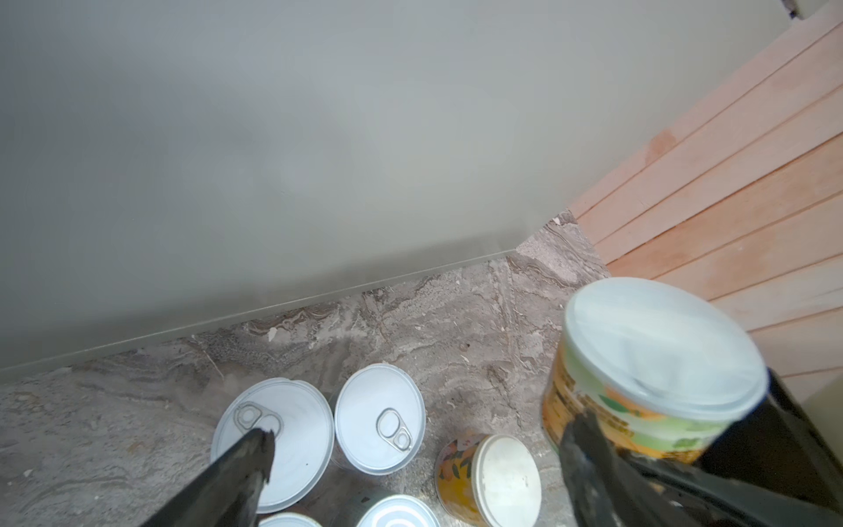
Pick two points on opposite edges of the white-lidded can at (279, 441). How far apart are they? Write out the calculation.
Actual span ≈ 7.6 cm
Opposite edges: (238, 396), (316, 482)
Span in the image = √((316 − 238)² + (482 − 396)²) = 116 px
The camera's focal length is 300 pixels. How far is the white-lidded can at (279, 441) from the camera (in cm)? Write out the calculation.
Depth = focal length × actual span ÷ span in the image = 300 × 7.6 ÷ 116 = 19.7 cm
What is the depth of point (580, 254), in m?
0.581
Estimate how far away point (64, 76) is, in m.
0.084
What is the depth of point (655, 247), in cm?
59.8
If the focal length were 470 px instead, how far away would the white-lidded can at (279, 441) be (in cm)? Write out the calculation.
Depth = focal length × actual span ÷ span in the image = 470 × 7.6 ÷ 116 = 30.8 cm
